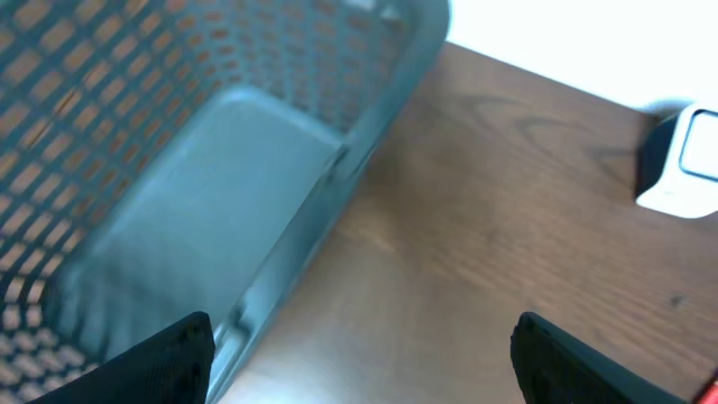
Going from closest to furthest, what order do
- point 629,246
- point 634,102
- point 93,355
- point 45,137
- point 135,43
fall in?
point 45,137 → point 135,43 → point 93,355 → point 629,246 → point 634,102

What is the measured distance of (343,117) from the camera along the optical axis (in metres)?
0.47

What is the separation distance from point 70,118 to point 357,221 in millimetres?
320

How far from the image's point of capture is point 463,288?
44.9 cm

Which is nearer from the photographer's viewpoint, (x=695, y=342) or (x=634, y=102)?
(x=695, y=342)

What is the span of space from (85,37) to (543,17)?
0.53 meters

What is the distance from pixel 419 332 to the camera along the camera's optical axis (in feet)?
1.41

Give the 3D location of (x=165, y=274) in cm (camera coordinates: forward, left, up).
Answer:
(43.4, 23.5, -8.6)

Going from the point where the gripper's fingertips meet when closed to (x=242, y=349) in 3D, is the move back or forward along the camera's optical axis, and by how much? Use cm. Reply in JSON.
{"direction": "forward", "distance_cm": 7.3}

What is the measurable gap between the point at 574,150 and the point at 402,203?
26.5 centimetres

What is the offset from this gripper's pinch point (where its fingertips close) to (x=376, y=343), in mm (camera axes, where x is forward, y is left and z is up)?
(329, -18, -131)

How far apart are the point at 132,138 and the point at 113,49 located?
4.05 inches

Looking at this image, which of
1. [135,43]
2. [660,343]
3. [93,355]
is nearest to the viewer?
[135,43]

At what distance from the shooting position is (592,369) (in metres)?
0.06

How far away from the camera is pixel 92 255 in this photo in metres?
0.44

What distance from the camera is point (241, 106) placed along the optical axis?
506 mm

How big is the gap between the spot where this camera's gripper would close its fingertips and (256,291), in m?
0.10

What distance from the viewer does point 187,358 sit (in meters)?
0.08

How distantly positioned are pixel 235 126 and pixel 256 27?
0.506 feet

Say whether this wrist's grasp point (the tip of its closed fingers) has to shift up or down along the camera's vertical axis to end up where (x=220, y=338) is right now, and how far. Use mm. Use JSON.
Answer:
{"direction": "down", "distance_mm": 28}

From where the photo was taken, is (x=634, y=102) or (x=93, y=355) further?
(x=634, y=102)

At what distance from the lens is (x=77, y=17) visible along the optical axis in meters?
0.32

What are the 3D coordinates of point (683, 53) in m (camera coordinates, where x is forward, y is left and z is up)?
(0.450, -0.401, 0.186)

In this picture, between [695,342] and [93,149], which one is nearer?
[93,149]

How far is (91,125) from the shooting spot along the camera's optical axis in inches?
14.52

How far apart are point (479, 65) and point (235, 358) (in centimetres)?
54.0

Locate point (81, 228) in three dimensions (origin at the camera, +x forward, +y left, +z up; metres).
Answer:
(0.421, 0.328, -0.030)
